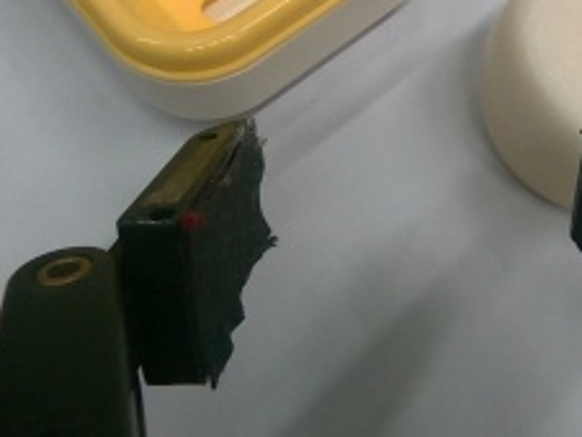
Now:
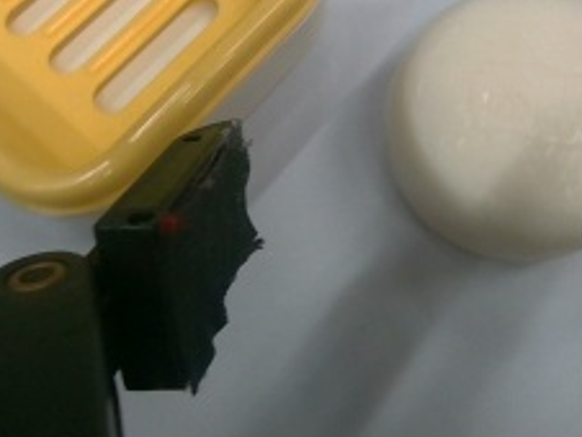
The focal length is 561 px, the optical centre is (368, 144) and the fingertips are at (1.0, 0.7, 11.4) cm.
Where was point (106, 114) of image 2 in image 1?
[210, 23]
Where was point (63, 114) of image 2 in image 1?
[168, 13]
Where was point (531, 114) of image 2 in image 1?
out of view
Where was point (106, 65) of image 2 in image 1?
out of view
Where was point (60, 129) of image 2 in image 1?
[164, 27]
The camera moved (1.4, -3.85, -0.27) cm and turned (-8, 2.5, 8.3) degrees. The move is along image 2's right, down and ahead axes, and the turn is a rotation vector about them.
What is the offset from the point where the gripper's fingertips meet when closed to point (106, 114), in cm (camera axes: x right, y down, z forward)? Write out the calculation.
Same point in image 1: (210, 23)
Lens distortion: small
Corrected for the turn = (210, 23) rotated by (8, -2.5, -8.3) degrees = (154, -36)
Shift in y = -36 - 114 = -150 px
Pixels from centre = -36 - 144 = -180 px
Depth = (focal length * move down - pixels from centre * move ahead) / shift = (561 * (-3.85) - (-180) * (-0.27)) / (-150) = (-2159.85 - 48.6) / (-150) = -2208.45 / (-150) = 14.7 cm
Right of the camera = (x - centre x) * depth / focal length = (106 - 368) * 14.7 / 561 = -6.9 cm
Down from the camera = (y - centre y) * depth / focal length = (114 - 144) * 14.7 / 561 = -0.8 cm
From the fingertips = (right, down, depth) - fingertips = (-6.9, -0.8, 14.7) - (1.0, 0.7, 11.4) = (-7.9, -1.5, 3.3) cm
Between the fingers? no
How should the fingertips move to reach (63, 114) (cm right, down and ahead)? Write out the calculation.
Same point in image 1: (168, 13)
Lens distortion: small
Corrected for the turn = (168, 13) rotated by (8, -2.5, -8.3) degrees = (107, -41)
Shift in y = -41 - 114 = -155 px
Pixels from centre = -41 - 144 = -185 px
Depth = (focal length * move down - pixels from centre * move ahead) / shift = (561 * (-3.85) - (-185) * (-0.27)) / (-155) = (-2159.85 - 49.95) / (-155) = -2209.8 / (-155) = 14.3 cm
Right of the camera = (x - centre x) * depth / focal length = (63 - 368) * 14.3 / 561 = -7.8 cm
Down from the camera = (y - centre y) * depth / focal length = (114 - 144) * 14.3 / 561 = -0.8 cm
From the fingertips = (right, down, depth) - fingertips = (-7.8, -0.8, 14.3) - (1.0, 0.7, 11.4) = (-8.8, -1.5, 2.9) cm
Between the fingers? no
